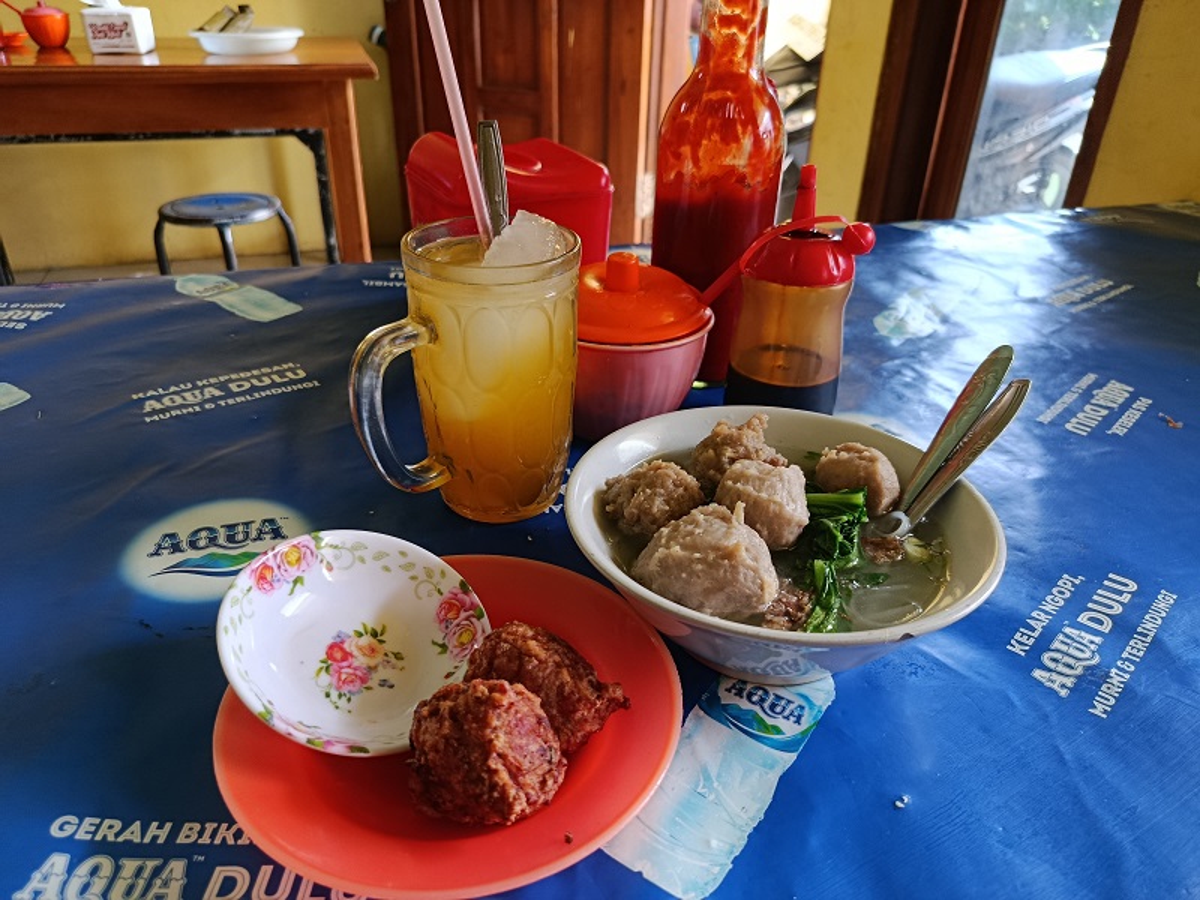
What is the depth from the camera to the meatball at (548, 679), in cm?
27.1
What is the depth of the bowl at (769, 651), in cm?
33.3
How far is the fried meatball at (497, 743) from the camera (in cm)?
24.5
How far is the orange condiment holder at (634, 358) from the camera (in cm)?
47.8
